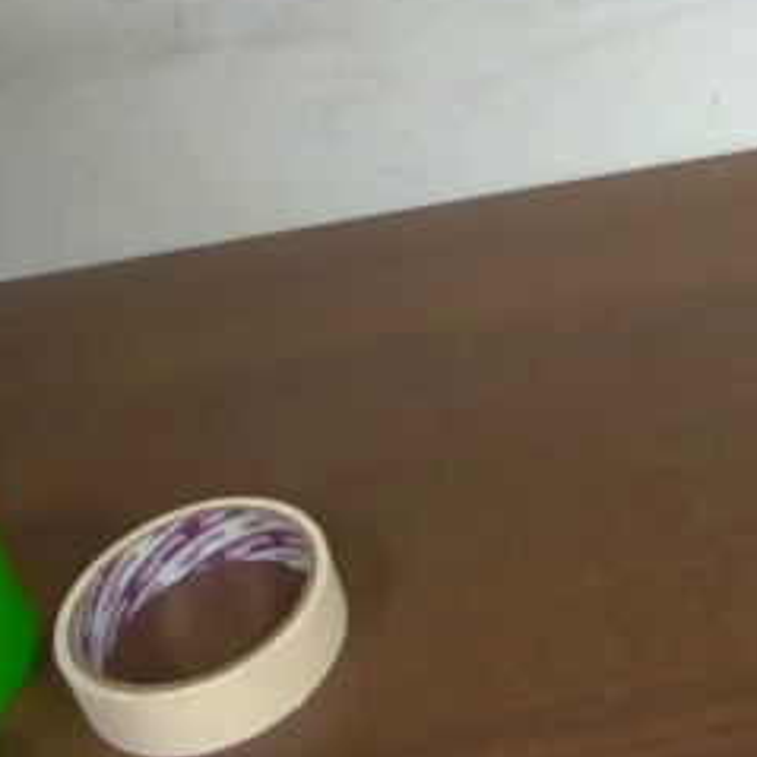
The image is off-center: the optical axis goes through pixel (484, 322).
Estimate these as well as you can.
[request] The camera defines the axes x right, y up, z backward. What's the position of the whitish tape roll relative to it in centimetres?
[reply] [-8.7, -11.4, -29.8]
